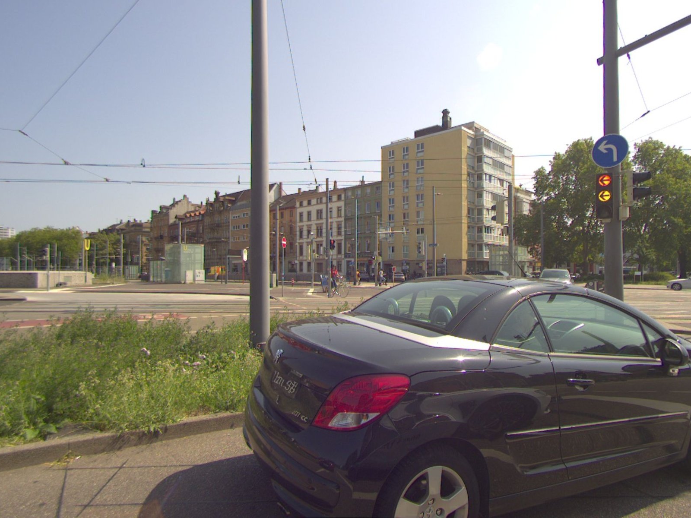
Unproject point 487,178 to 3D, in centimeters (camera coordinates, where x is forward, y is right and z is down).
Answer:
(6973, 2330, -1271)

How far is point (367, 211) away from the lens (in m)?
77.7

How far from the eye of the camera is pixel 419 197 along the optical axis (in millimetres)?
69970

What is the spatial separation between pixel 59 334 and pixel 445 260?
6371 centimetres

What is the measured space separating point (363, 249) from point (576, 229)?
1358 inches

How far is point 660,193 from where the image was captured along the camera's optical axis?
60640 millimetres

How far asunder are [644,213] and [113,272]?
233ft

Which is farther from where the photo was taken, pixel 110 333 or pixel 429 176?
pixel 429 176

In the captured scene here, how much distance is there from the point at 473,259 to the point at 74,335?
220ft

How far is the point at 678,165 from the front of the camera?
2393 inches

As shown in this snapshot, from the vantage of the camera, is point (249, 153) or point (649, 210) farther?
point (649, 210)

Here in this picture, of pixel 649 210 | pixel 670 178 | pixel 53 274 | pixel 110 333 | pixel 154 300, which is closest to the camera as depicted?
pixel 110 333

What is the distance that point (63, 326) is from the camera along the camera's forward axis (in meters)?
5.95

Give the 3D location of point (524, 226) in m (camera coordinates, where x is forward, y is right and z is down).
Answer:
(63.12, 26.59, -4.66)

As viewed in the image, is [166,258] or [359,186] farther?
[359,186]

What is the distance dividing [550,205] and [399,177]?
2416cm

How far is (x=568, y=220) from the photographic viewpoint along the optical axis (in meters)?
69.6

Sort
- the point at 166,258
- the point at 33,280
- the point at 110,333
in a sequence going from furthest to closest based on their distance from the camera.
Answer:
the point at 166,258 → the point at 33,280 → the point at 110,333

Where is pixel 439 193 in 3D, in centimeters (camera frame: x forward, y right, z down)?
(6734, 1491, -992)

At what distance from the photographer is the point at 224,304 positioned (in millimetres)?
16896

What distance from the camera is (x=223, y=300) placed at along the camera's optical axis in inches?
760

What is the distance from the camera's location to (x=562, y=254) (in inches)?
2221

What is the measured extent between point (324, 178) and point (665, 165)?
179 ft
